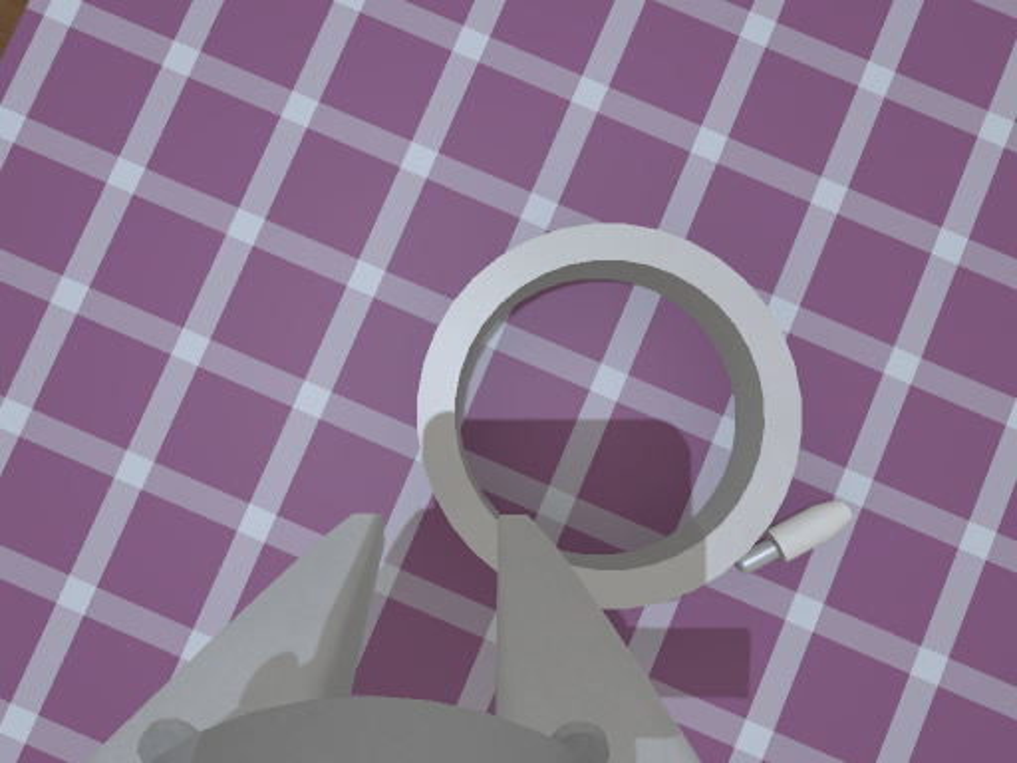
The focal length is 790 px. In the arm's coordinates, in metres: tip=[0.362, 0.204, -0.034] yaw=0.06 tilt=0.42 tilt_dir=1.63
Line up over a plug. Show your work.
Plug: at (797, 535)
Where the gripper would land: (457, 502)
Error right in the image ≈ 0.088 m
Error up in the image ≈ -0.009 m
Image right, in the arm's axes = (cos(yaw), sin(yaw)) = (cos(0.06), sin(0.06)) = (0.998, 0.060)
Image up, in the arm's axes = (-sin(yaw), cos(yaw)) = (-0.060, 0.998)
Move = error right × image right + error up × image up = 0.088 × (0.998, 0.060) + (-0.009) × (-0.060, 0.998) = (0.088, -0.004) m
Goal = tip + move = (0.362, 0.204) + (0.088, -0.004) = (0.450, 0.200) m
Length of the move = √(0.088² + (-0.004)²) = 0.088 m
Lined up before the move (within 0.02 m)? 0.088 ≥ 0.02, so no
